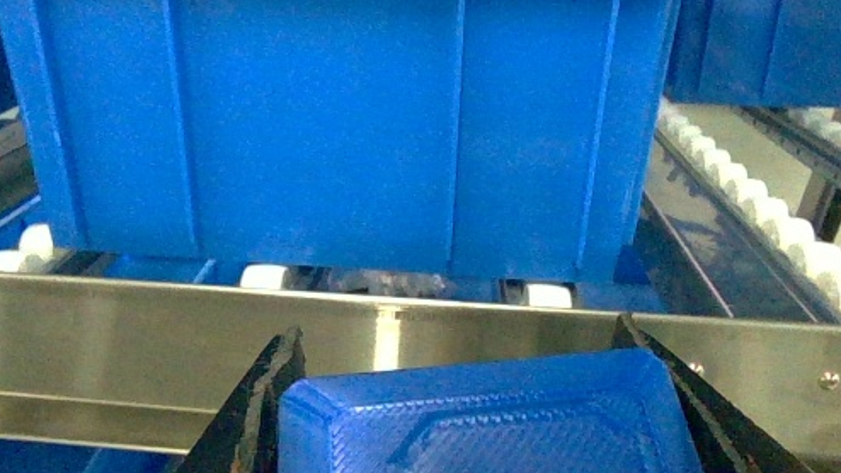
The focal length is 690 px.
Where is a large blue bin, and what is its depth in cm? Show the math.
Pixel: (300, 96)
Edges: (18, 91), (657, 108)
Size in pixels = √((657 − 18)² + (108 − 91)²) = 639 px
Physical size ≈ 30.5 cm
Distance = focal length × physical size ÷ size in pixels = 690 × 30.5 ÷ 639 = 32.9 cm
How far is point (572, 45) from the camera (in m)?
0.301
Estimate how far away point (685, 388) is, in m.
0.076
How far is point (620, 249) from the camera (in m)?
0.357
